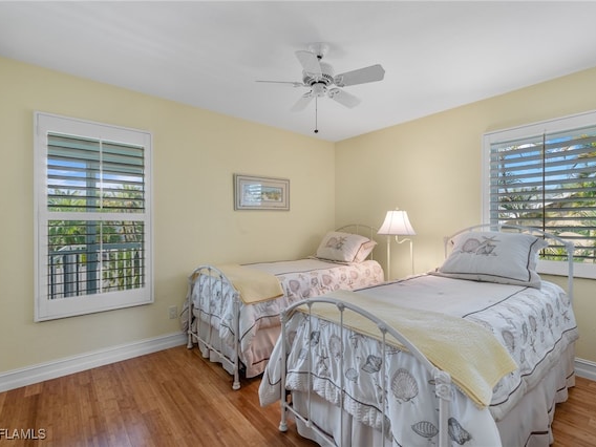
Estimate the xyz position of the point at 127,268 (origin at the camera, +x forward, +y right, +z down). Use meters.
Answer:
(2.80, -1.56, 0.41)

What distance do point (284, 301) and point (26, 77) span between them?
8.84ft

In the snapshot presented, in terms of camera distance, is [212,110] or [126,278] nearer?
[126,278]

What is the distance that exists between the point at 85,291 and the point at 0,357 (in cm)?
65

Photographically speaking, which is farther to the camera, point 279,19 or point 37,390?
point 37,390

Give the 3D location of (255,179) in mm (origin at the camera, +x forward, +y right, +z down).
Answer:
(3627, -506, -528)

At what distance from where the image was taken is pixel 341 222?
4387 millimetres

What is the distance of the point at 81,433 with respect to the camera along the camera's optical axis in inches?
71.3

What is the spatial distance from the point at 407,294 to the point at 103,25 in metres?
2.58

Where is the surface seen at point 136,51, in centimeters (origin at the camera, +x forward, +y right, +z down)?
(220, -116, -124)

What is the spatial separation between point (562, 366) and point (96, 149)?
397 centimetres

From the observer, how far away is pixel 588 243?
2.27 metres

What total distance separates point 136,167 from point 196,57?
1.21m

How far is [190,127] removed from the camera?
318 cm

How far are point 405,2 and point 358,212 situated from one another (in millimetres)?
2737

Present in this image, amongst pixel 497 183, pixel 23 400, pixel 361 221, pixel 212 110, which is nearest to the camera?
pixel 23 400

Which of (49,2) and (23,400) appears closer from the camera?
(49,2)

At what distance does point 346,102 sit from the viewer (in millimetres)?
2349

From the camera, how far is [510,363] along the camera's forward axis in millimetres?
1186

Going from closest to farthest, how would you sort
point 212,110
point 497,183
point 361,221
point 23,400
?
point 23,400
point 497,183
point 212,110
point 361,221

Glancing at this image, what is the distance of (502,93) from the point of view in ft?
8.90

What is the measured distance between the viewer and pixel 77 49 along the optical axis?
7.18ft

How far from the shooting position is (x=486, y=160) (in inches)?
111
